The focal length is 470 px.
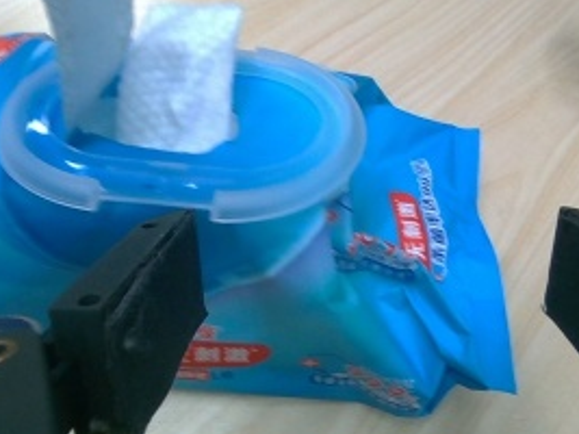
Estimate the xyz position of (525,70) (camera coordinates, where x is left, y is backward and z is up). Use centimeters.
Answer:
(-14.1, -26.6, 8.7)

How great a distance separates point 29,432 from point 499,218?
0.213 meters

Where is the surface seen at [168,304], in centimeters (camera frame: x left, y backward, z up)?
(2.1, -8.4, -1.5)

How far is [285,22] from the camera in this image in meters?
0.275

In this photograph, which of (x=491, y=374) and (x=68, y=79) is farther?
(x=491, y=374)

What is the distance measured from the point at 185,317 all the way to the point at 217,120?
0.206 feet

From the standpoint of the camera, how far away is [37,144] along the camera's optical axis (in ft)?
0.413

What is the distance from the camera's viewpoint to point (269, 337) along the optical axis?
5.89 inches

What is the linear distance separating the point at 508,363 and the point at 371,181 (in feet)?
0.261

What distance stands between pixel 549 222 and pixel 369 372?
0.133m

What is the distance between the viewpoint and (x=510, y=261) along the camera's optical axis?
0.689 feet

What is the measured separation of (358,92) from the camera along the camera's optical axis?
18.1 cm

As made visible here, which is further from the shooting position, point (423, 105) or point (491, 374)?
point (423, 105)

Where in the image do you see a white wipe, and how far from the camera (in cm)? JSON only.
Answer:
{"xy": [137, 66], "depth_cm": 13.5}

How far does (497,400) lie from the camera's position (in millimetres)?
182

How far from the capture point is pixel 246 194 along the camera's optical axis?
0.398ft

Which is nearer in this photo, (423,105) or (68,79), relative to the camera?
(68,79)

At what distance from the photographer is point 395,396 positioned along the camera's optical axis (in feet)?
0.504
